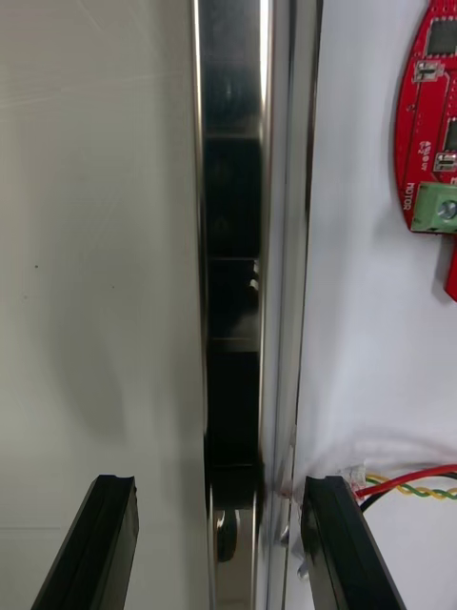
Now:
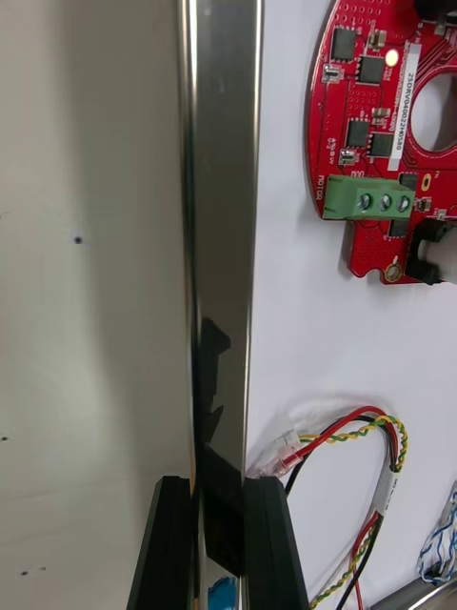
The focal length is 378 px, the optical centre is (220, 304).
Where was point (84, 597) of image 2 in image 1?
out of view
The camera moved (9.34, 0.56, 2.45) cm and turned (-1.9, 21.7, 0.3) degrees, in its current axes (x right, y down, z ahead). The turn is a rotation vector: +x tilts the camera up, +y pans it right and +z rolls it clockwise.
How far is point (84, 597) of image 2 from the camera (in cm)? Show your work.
In image 1: out of view, so can't triangulate
Depth ≈ 14.4 cm
